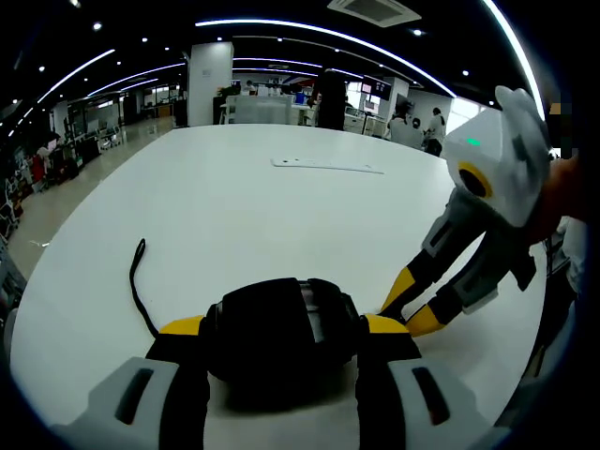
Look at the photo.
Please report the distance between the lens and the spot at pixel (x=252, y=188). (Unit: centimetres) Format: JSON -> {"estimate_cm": 31.7}
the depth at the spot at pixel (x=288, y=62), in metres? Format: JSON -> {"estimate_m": 4.841}
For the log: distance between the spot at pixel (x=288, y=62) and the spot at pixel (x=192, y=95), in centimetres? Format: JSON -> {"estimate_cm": 332.1}
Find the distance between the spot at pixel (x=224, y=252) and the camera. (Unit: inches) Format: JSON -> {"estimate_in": 7.9}
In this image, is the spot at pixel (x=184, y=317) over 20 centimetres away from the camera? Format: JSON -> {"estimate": false}
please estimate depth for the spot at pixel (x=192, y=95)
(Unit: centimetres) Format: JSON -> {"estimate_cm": 393.4}
